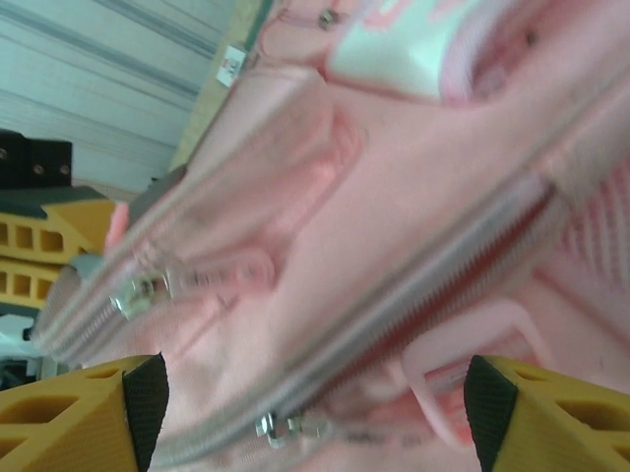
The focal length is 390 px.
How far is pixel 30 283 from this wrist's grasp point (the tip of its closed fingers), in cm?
14.4

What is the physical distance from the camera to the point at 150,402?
0.087 metres

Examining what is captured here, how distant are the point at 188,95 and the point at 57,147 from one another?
48.7cm

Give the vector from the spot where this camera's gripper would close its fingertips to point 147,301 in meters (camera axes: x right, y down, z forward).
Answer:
(-0.053, -0.015, 0.025)

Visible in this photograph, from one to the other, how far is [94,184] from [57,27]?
246 millimetres

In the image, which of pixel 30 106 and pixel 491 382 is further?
pixel 30 106

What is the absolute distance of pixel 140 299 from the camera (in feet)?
0.384

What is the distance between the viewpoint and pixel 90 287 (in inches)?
4.61

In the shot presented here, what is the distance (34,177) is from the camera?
0.654 feet

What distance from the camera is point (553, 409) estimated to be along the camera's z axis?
0.219 feet

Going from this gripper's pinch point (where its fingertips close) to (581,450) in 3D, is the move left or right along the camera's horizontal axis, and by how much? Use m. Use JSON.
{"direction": "right", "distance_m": 0.038}

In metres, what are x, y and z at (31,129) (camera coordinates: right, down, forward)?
(-0.436, -0.162, 0.582)

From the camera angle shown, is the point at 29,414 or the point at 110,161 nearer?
the point at 29,414

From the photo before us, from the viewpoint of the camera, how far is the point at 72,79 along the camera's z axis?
56.7cm

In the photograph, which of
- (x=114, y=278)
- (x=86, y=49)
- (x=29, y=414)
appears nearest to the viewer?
(x=29, y=414)

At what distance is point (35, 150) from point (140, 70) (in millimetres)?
470

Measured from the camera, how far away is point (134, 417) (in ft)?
0.261

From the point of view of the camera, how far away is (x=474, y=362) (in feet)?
0.291

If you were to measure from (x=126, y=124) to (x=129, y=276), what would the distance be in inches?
24.19

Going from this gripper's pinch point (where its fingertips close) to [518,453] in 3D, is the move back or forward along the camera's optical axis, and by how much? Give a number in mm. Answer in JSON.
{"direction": "back", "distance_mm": 22}

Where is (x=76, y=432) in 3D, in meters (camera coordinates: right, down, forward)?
(-0.039, 0.032, 0.062)

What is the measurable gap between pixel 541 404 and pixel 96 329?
122 millimetres

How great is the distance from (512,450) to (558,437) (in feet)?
0.055

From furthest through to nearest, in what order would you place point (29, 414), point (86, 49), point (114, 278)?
point (86, 49)
point (114, 278)
point (29, 414)

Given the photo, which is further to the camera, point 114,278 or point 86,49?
point 86,49

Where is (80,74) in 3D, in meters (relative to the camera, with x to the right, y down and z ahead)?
(-0.353, -0.240, 0.568)

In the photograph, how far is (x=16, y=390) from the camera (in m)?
0.073
